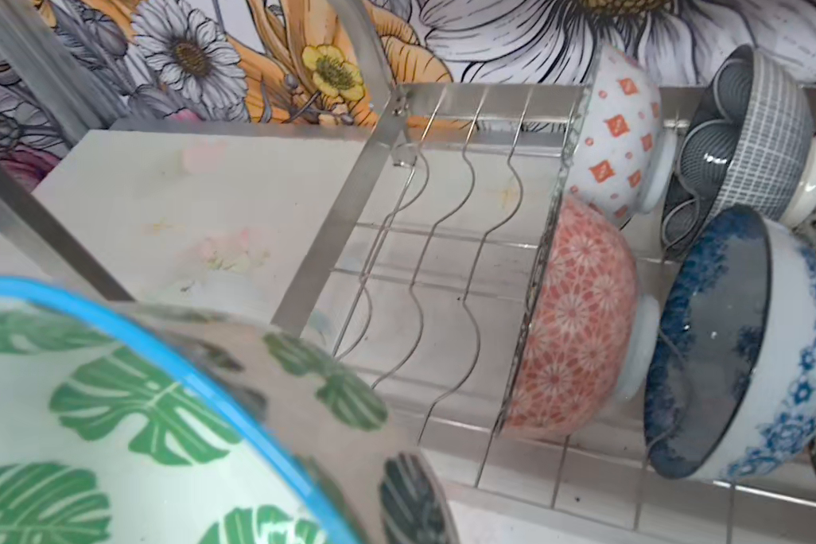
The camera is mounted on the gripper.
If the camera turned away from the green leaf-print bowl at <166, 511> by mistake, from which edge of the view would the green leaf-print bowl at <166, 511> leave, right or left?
left
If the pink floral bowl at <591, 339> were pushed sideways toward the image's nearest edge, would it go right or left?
right
